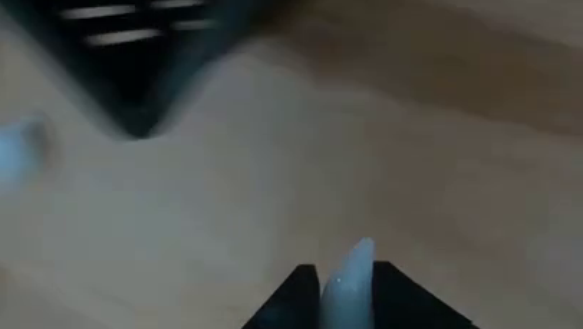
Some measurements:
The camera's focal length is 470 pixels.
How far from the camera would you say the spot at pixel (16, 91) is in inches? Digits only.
6.5
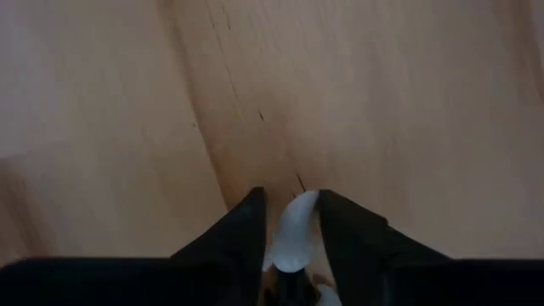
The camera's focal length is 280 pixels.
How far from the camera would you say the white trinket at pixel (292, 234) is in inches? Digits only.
3.9
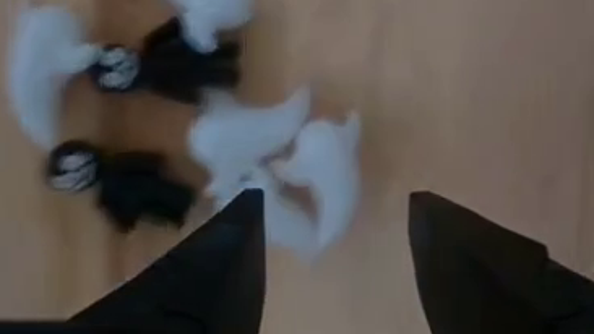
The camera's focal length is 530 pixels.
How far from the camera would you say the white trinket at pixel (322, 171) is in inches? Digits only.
5.3
